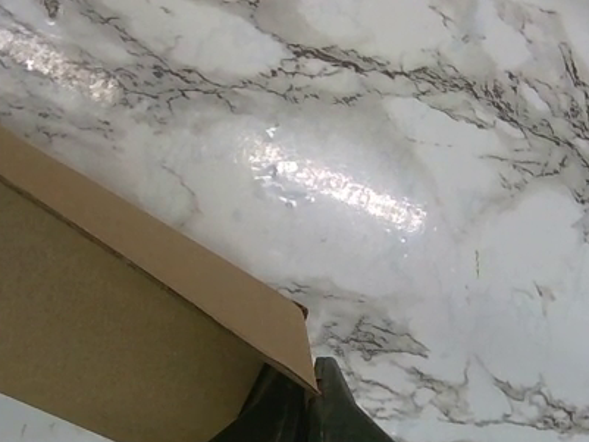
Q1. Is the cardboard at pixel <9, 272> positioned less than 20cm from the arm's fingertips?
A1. Yep.

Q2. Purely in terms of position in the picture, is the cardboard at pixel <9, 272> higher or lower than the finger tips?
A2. Higher.

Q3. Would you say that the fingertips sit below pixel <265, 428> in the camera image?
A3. Nope.

